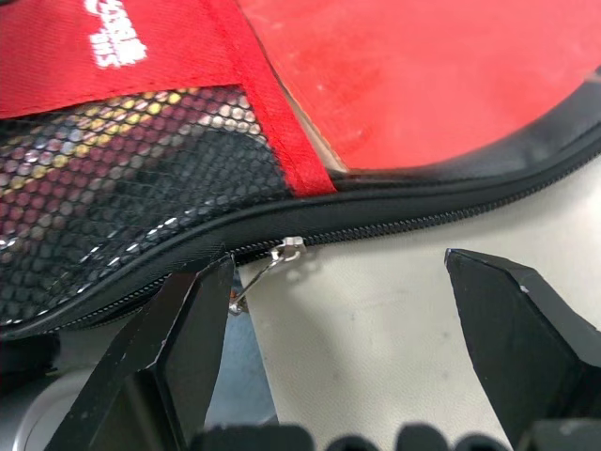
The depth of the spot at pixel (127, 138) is 11.4 cm.
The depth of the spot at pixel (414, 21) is 13.7 cm.
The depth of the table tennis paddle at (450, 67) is 13.3 cm.
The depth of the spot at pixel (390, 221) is 12.0 cm.
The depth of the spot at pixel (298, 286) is 12.2 cm.
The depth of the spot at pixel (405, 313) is 12.1 cm.
